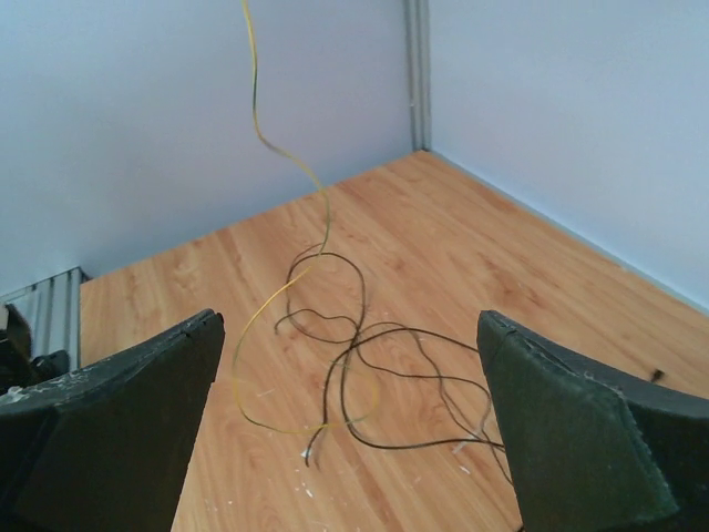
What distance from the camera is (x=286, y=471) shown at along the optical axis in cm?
43.5

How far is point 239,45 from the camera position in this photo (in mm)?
699

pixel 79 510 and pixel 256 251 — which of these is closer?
pixel 79 510

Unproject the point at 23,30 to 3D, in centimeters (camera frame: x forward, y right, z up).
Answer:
(57.4, -44.0, 31.3)

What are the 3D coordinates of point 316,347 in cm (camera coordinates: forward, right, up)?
(55.3, -4.5, -10.8)

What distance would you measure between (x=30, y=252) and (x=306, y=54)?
0.58 m

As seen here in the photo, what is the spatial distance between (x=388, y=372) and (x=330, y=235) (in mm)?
297

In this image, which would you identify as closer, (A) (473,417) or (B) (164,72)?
(A) (473,417)

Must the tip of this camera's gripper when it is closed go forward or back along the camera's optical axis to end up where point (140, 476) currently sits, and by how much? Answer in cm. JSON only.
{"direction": "back", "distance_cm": 5.5}

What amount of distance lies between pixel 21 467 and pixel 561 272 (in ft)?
2.06

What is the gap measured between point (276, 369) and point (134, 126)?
466 millimetres

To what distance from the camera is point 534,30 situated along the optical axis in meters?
0.59

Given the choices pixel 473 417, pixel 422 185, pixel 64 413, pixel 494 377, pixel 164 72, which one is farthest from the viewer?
pixel 422 185

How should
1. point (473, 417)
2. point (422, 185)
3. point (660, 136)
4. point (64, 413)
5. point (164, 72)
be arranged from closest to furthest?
point (64, 413)
point (473, 417)
point (660, 136)
point (164, 72)
point (422, 185)

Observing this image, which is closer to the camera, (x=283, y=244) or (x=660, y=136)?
(x=660, y=136)

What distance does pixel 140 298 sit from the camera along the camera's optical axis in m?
0.68

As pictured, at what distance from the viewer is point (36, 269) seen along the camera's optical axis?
74.6cm

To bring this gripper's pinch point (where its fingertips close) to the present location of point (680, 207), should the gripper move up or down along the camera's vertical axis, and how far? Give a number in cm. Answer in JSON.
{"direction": "up", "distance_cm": 8.6}

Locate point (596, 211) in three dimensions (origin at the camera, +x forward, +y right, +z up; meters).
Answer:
(0.618, 0.355, 0.075)

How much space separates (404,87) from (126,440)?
35.06 inches

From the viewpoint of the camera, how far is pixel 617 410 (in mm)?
72

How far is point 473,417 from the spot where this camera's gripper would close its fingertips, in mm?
361

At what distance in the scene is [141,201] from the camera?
762 mm

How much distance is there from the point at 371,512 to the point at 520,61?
630 mm

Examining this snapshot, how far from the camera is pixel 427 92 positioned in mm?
878

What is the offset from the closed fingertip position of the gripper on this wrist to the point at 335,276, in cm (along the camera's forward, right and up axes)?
(50.3, -1.8, 0.0)

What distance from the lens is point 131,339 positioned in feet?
2.01
